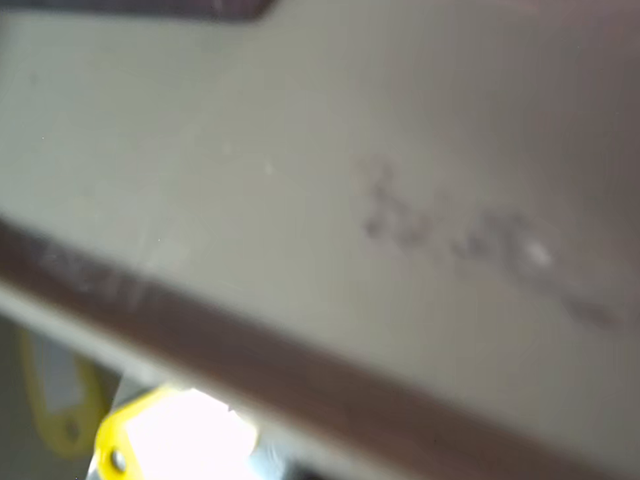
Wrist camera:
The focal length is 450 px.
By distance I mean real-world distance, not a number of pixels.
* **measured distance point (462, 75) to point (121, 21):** 4.2 cm.
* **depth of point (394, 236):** 4.8 cm.
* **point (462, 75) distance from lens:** 5.0 cm.
